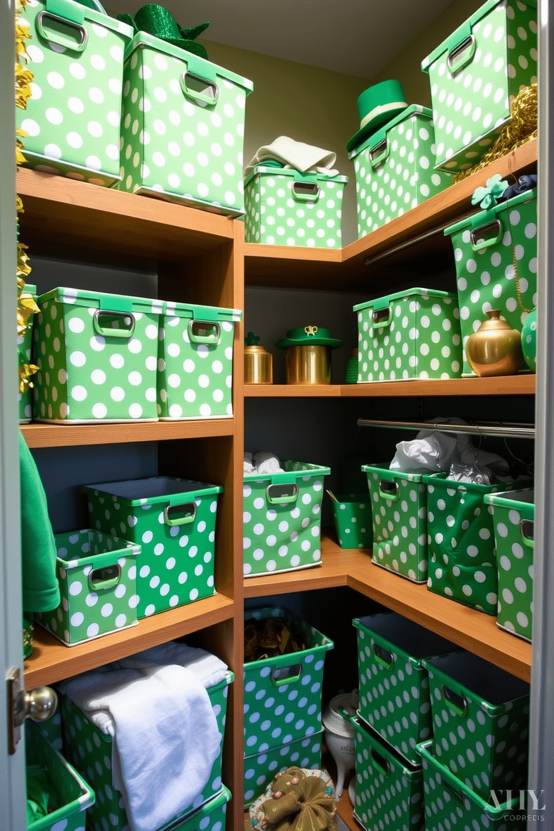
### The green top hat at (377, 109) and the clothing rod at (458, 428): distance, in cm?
about 103.4cm

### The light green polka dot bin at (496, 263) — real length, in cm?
about 44.9cm

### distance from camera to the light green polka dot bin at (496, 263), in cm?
about 170.5cm

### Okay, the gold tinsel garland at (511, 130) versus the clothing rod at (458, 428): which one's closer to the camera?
the gold tinsel garland

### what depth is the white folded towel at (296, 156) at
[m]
about 2.253m

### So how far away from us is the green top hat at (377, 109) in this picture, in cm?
about 215.4cm

